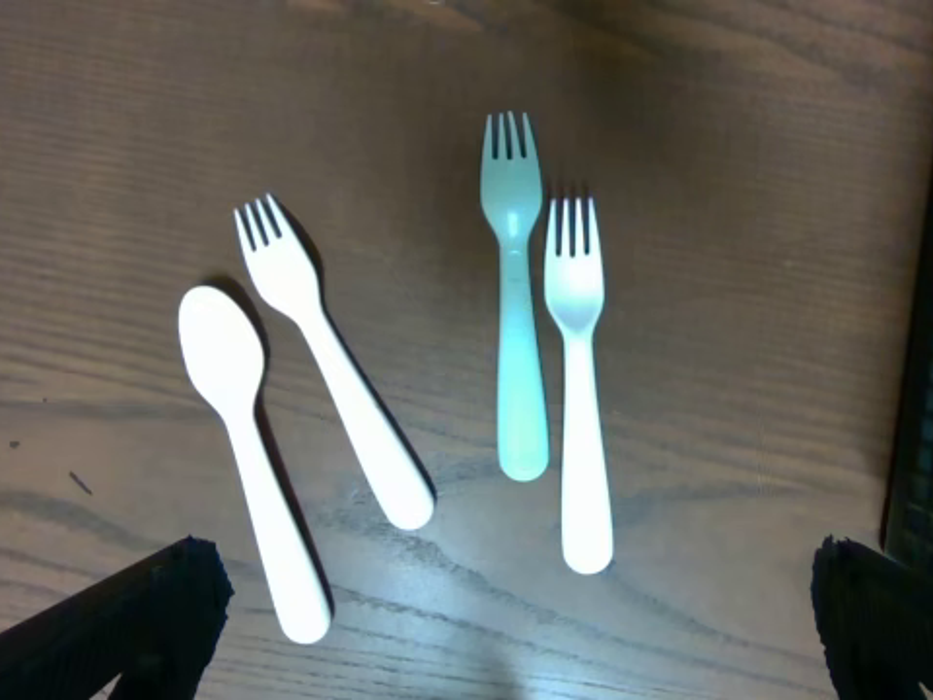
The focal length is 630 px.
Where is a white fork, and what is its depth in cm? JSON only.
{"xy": [574, 249], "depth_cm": 27.4}
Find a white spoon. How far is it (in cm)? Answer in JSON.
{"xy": [224, 356], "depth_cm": 27.1}
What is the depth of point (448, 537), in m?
0.280
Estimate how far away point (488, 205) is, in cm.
27.1
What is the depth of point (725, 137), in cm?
27.8
